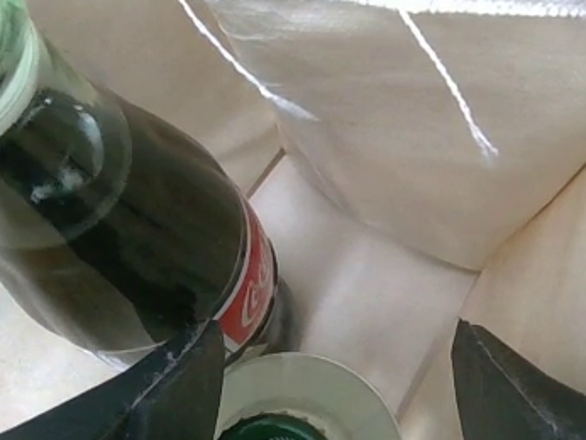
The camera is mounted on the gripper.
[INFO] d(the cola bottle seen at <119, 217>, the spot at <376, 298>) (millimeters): 195
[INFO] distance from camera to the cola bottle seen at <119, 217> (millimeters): 115
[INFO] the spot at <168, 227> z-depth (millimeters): 127
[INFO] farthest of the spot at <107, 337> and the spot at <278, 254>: spot at <278, 254>
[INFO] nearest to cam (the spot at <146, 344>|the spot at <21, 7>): spot at <21, 7>
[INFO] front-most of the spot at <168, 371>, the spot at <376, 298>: spot at <168, 371>
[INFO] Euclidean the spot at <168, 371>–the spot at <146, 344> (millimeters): 36
